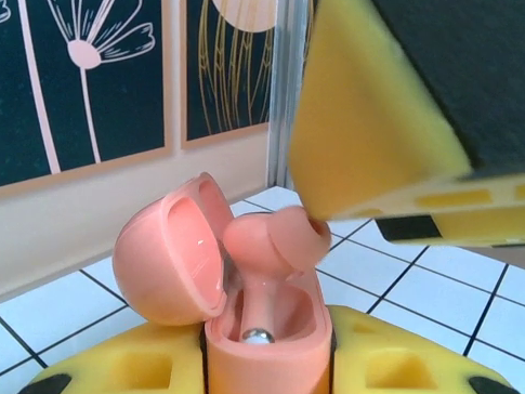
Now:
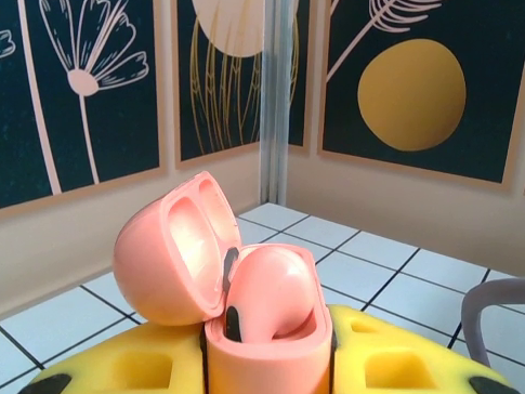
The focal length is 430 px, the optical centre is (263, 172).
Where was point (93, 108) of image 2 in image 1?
[95, 83]
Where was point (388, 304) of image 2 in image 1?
[401, 299]
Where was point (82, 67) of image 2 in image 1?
[84, 38]
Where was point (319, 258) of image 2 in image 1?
[330, 246]
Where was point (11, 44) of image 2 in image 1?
[6, 10]
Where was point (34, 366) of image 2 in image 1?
[29, 356]
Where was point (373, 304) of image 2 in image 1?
[387, 299]
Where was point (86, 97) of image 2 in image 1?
[87, 71]
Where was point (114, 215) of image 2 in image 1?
[116, 197]
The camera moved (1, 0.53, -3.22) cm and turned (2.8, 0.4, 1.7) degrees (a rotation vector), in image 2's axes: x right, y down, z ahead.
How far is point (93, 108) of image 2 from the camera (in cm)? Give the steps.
Same point in image 1: (95, 83)
Lens distortion: small
Without the rotation = (95, 83) rotated by (-2.8, -0.4, -1.7) degrees = (91, 110)
Parallax in x = 91 - 93 = -2 px, too small to triangulate
Depth ~ 55.0 cm
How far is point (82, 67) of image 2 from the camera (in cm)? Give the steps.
Same point in image 1: (84, 38)
Lens distortion: small
Without the rotation = (84, 38) rotated by (-2.8, -0.4, -1.7) degrees = (79, 66)
Parallax in x = 79 - 82 = -3 px, too small to triangulate
Depth ~ 52.8 cm
